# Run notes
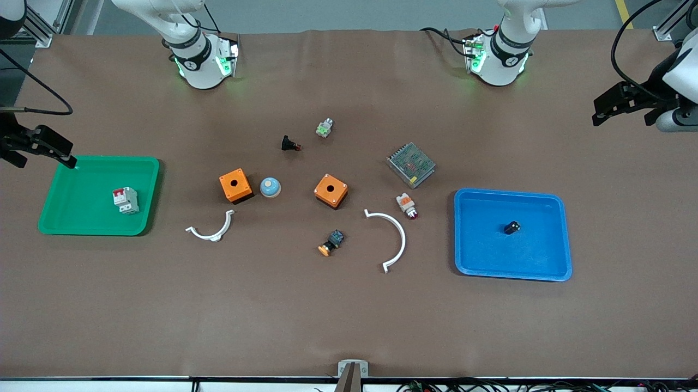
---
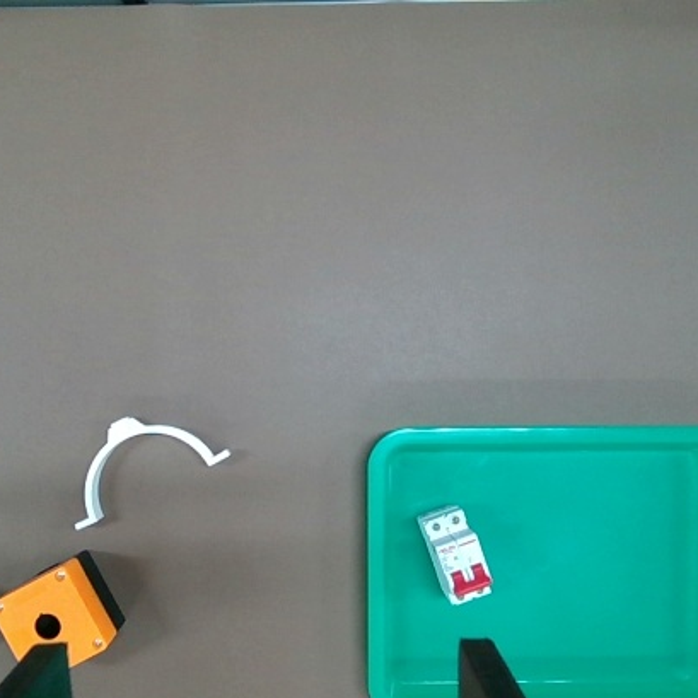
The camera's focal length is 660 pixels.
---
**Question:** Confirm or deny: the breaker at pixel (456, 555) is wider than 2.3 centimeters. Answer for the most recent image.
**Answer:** yep

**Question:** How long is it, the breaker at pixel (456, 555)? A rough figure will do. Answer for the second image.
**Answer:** around 8 centimeters

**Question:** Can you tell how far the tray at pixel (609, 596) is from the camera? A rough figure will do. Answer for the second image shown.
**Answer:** around 61 centimeters

